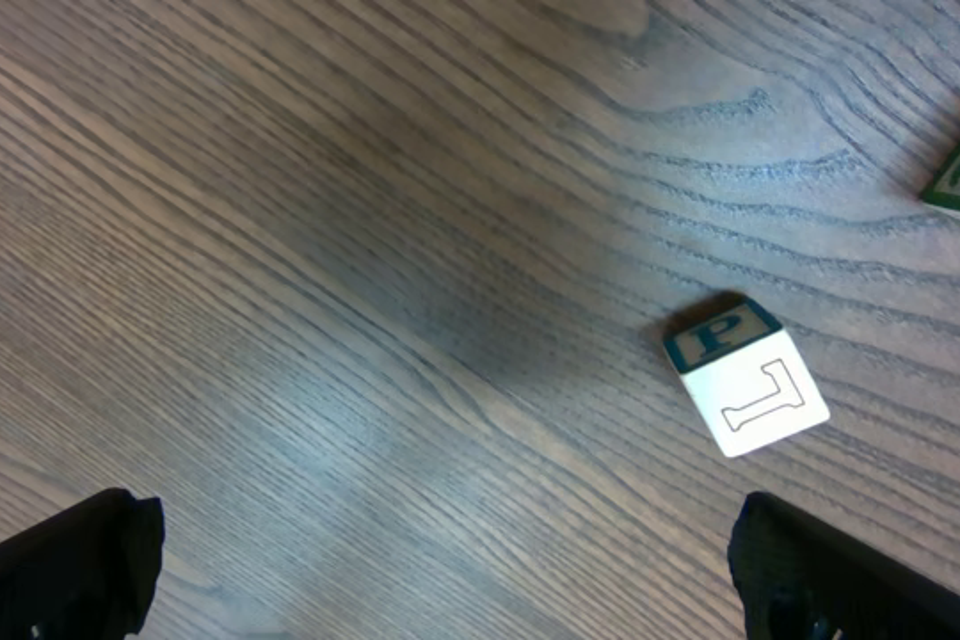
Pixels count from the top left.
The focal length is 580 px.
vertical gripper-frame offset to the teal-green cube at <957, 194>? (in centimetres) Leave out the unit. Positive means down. -3.7
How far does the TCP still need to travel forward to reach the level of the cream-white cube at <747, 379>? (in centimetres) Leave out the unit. 6.4
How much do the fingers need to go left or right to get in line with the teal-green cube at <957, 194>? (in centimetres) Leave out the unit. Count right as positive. +13.7
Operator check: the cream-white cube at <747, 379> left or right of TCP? right
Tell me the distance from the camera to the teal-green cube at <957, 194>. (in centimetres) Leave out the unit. 14.6
